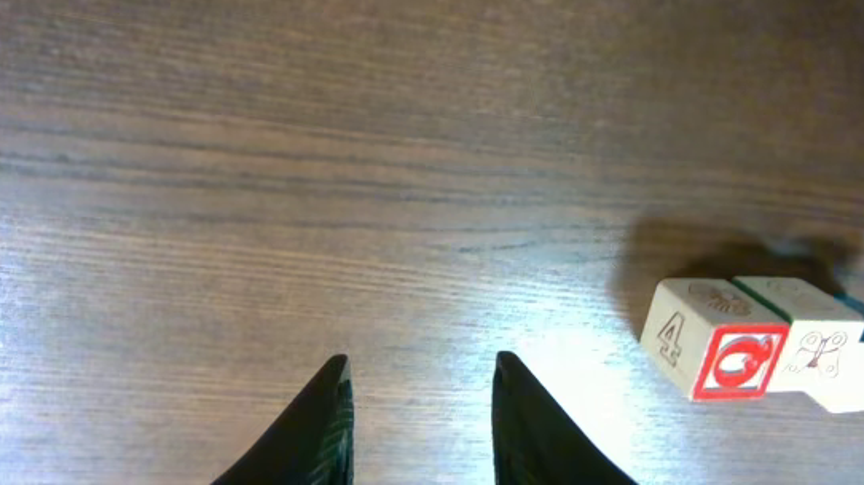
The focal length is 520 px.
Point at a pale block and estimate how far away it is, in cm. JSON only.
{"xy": [828, 324], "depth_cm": 17.1}
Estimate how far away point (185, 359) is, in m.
0.165
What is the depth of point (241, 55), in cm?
13.8
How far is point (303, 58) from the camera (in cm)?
14.1
